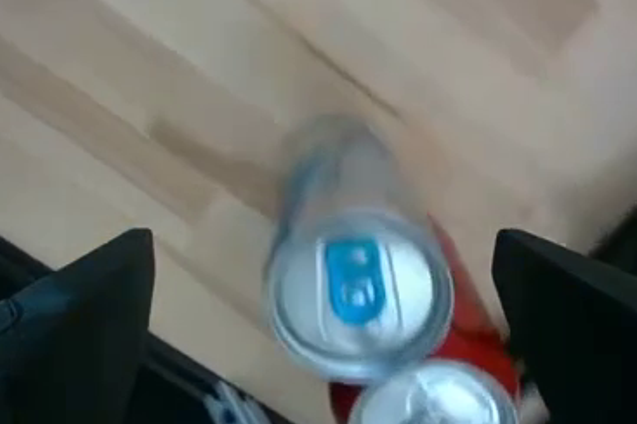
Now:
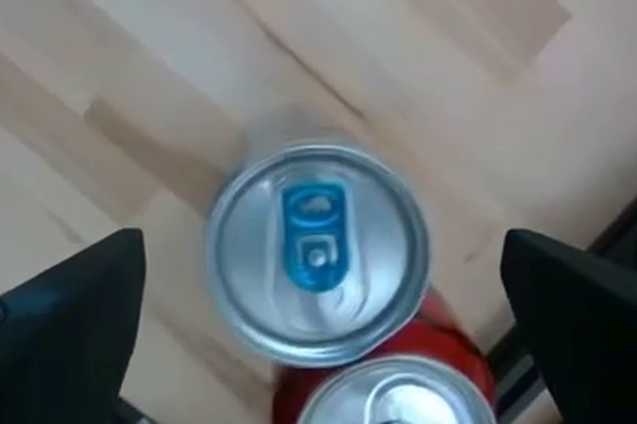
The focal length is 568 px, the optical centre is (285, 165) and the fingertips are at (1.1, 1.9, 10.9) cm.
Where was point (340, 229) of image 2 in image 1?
[376, 274]
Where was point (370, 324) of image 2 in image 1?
[407, 345]
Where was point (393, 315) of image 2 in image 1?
[425, 338]
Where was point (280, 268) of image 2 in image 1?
[327, 306]
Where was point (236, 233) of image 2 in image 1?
[291, 282]
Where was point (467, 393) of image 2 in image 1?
[490, 387]
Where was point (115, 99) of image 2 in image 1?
[173, 116]
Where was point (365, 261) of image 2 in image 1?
[399, 298]
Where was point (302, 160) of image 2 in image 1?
[340, 221]
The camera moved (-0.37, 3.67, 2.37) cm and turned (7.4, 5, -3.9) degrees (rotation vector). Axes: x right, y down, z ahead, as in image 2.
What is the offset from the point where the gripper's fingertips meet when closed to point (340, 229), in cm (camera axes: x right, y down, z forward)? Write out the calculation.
Same point in image 1: (376, 274)
Lens distortion: small
Corrected for the turn = (376, 274) rotated by (-7.4, -5, 3.9) degrees = (318, 355)
Parallax in y = 355 - 229 = 126 px
Pixels from centre = 355 - 165 = 190 px
Depth = (focal length * move down - pixels from centre * move ahead) / parallax = (568 * 3.67 - 190 * 2.37) / 126 = (2084.56 - 450.3) / 126 = 1634.26 / 126 = 13.0 cm
Right of the camera = (x - centre x) * depth / focal length = (340 - 285) * 13.0 / 568 = 1.3 cm
Down from the camera = (y - centre y) * depth / focal length = (229 - 165) * 13.0 / 568 = 1.5 cm
Offset = (right, down, depth) - fingertips = (1.3, 1.5, 13.0) - (1.1, 1.9, 10.9) = (0.2, -0.4, 2.1) cm
Would closing now pinch that exact spot? no
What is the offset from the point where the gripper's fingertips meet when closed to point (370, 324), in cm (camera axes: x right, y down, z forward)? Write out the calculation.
Same point in image 1: (407, 345)
Lens distortion: small
Corrected for the turn = (407, 345) rotated by (-7.4, -5, 3.9) degrees = (345, 433)
Parallax in y = 433 - 324 = 109 px
Pixels from centre = 433 - 165 = 268 px
Depth = (focal length * move down - pixels from centre * move ahead) / parallax = (568 * 3.67 - 268 * 2.37) / 109 = (2084.56 - 635.16) / 109 = 1449.4 / 109 = 13.3 cm
Right of the camera = (x - centre x) * depth / focal length = (370 - 285) * 13.3 / 568 = 2.0 cm
Down from the camera = (y - centre y) * depth / focal length = (324 - 165) * 13.3 / 568 = 3.7 cm
Offset = (right, down, depth) - fingertips = (2.0, 3.7, 13.3) - (1.1, 1.9, 10.9) = (0.9, 1.8, 2.4) cm
Would closing now pinch that exact spot? no
